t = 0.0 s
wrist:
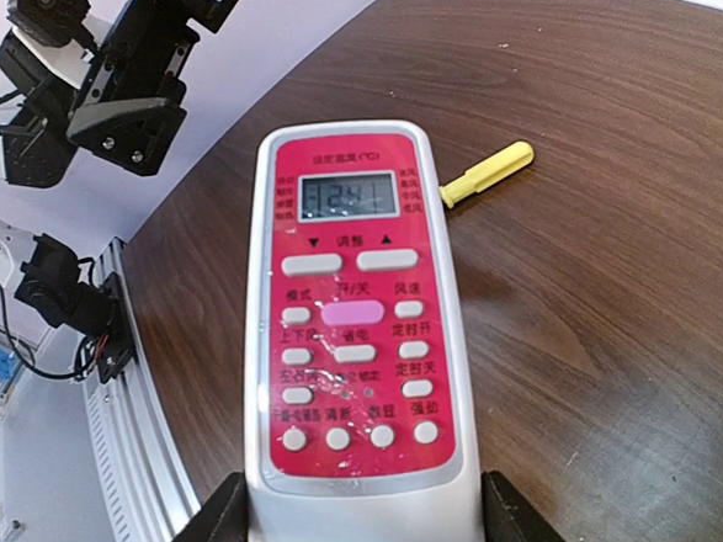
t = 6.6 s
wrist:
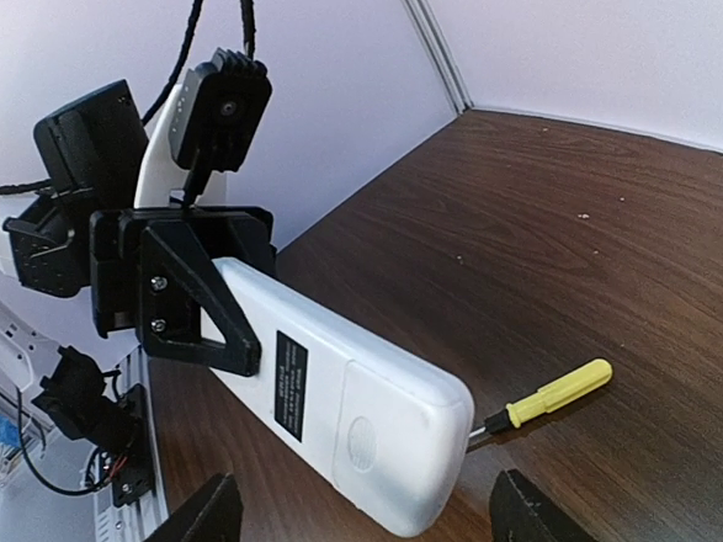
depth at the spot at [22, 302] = 20.5 inches
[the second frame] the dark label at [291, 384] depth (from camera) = 5.2 inches
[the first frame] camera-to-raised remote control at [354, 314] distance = 3.8 inches
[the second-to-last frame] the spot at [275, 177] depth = 4.6 inches
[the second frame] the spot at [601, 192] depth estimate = 15.7 inches
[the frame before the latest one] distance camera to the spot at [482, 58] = 15.9 inches
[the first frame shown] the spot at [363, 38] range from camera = 22.5 inches
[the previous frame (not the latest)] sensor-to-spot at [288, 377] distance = 3.6 inches
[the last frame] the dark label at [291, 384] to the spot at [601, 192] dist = 16.0 inches
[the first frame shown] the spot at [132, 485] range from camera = 13.0 inches
